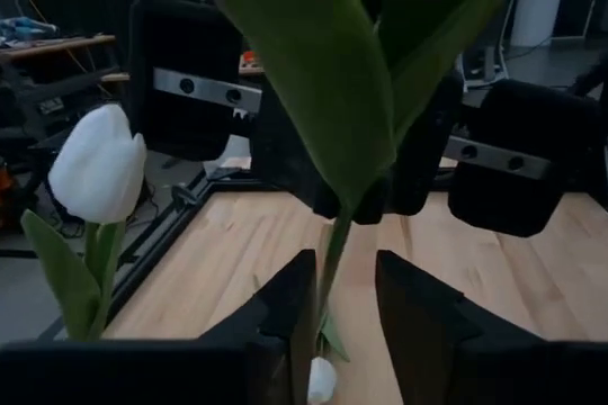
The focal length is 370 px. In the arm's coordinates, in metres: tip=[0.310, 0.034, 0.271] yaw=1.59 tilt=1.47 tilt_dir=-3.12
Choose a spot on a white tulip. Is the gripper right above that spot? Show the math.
White tulip: pixel (96, 174)
Spot straight below the gripper: (351, 269)
Error right in the picture ~ -0.095 m
Error up in the picture ~ 0.041 m
Picture right, in the arm's axes = (cos(yaw), sin(yaw)) = (cos(1.59), sin(1.59)) = (-0.019, 1.000)
Picture up, in the arm's axes = (-sin(yaw), cos(yaw)) = (-1.000, -0.019)
Move = error right * picture right + error up * picture up = -0.095 * (-0.019, 1.000) + 0.041 * (-1.000, -0.019) = (-0.039, -0.096) m
Target = tip + move = (0.310, 0.034) + (-0.039, -0.096) = (0.271, -0.062) m
Length of the move = sqrt((-0.039)**2 + (-0.096)**2) = 0.104 m
Lined up (within 0.02 m)? 0.104 >= 0.02, so no
